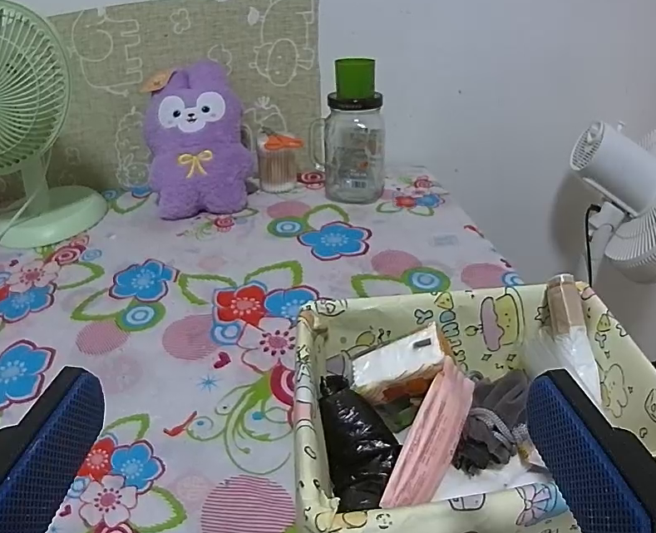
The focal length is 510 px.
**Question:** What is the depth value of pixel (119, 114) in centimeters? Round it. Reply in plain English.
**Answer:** Depth: 71 cm.

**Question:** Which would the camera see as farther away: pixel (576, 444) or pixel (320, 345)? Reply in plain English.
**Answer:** I think pixel (320, 345).

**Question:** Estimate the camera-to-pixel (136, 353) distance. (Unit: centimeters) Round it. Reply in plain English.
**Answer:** Depth: 42 cm.

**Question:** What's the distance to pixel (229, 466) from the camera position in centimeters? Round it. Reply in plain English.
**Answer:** Pixel (229, 466) sits about 32 cm away.

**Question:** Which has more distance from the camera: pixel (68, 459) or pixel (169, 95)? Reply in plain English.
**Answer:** Pixel (169, 95) lies farther out.

